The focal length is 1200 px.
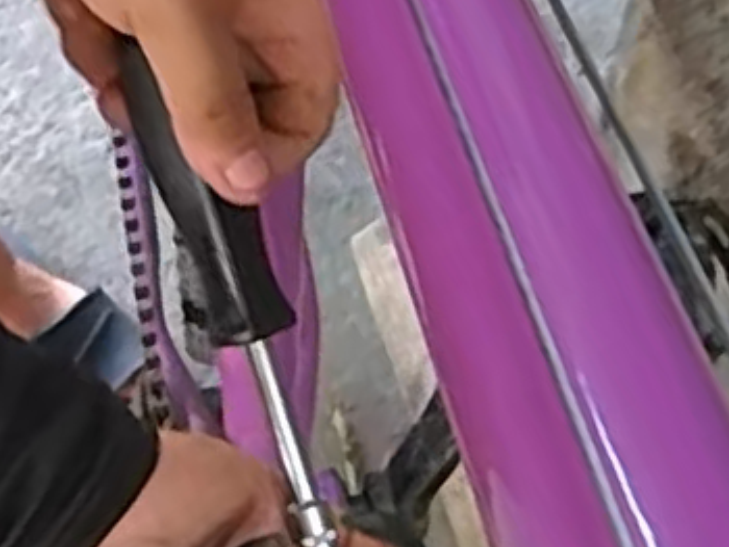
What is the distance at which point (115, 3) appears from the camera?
0.284m

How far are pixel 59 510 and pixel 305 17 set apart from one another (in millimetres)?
136

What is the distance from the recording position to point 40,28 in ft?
3.617

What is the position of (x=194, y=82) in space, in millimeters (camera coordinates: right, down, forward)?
(-40, -45, 292)

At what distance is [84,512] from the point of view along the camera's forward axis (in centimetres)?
29.7

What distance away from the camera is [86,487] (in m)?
0.297

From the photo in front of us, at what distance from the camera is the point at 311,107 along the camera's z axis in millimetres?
325

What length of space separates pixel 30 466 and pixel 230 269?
7.2cm

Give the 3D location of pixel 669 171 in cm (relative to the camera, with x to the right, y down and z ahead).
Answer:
(13.5, -4.5, 53.0)

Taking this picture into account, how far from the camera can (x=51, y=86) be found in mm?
1075

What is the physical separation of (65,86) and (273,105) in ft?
2.590

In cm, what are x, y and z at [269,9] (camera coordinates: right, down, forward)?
(-2.3, -6.4, 30.0)

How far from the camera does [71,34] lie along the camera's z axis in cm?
31.8

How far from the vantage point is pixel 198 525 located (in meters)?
0.324

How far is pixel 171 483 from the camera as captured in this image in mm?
318

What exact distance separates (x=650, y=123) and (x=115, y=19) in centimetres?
30.4
